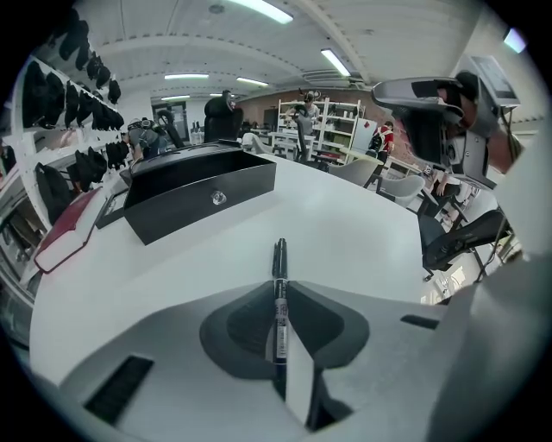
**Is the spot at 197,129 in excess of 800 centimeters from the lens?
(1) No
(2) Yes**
1

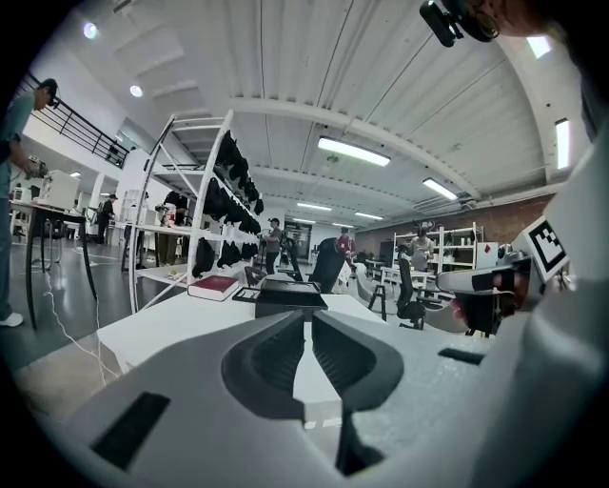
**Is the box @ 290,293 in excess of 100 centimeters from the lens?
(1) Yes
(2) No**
2

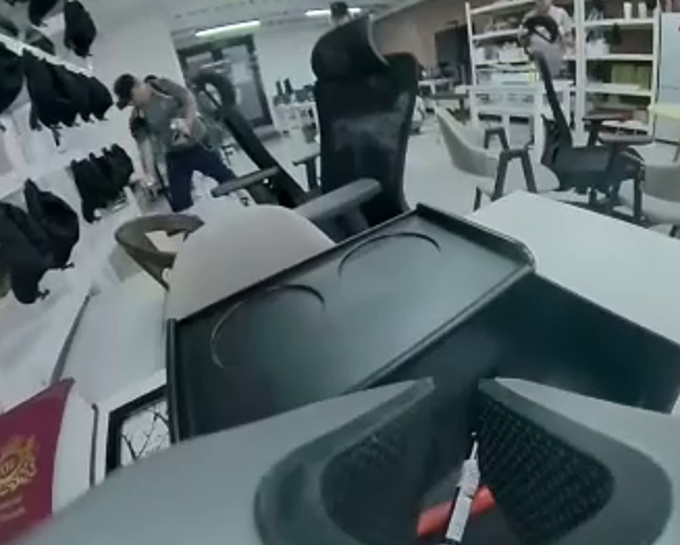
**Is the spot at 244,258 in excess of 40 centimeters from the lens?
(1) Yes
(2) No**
1

